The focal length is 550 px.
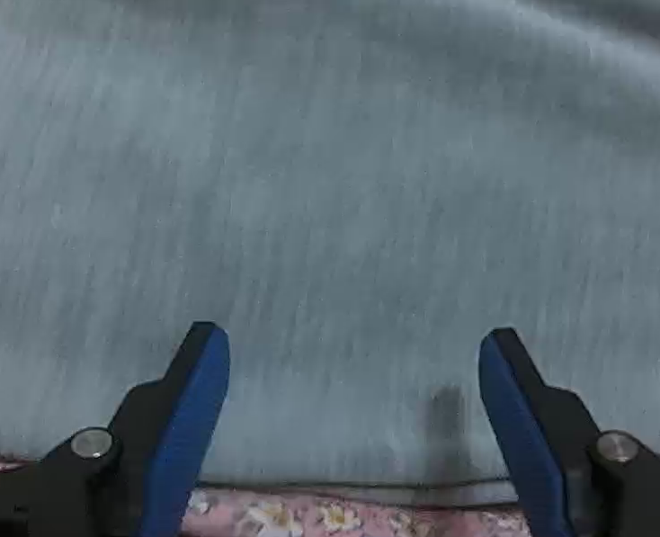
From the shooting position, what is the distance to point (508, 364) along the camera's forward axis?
10.3cm

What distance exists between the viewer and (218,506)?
0.371ft

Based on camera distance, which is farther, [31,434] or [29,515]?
[31,434]

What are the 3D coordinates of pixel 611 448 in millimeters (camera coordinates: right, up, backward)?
(44, -30, -77)

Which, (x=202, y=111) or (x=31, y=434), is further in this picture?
(x=202, y=111)

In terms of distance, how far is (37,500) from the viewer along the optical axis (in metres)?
0.07

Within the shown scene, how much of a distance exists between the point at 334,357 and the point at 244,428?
2.6cm

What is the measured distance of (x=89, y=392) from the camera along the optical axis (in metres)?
0.11

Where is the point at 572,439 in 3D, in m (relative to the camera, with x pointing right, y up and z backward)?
(0.039, -0.029, -0.083)

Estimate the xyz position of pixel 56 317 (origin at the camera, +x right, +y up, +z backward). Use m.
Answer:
(-0.062, -0.013, -0.114)

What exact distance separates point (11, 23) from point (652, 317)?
7.96 inches

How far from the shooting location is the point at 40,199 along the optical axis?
11.8 cm

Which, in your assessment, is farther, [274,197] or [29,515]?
[274,197]

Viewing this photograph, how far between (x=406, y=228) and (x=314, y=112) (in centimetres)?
3.8

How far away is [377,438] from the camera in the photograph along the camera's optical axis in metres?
0.12

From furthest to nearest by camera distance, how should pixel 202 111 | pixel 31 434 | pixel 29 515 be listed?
1. pixel 202 111
2. pixel 31 434
3. pixel 29 515

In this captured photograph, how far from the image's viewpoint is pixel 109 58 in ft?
0.42

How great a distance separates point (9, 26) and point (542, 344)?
0.17m

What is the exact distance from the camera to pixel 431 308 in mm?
133

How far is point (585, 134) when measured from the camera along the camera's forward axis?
154 millimetres

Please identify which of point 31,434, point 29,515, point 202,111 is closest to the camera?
point 29,515

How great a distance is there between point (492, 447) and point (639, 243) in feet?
0.26

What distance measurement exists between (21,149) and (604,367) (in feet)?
0.53
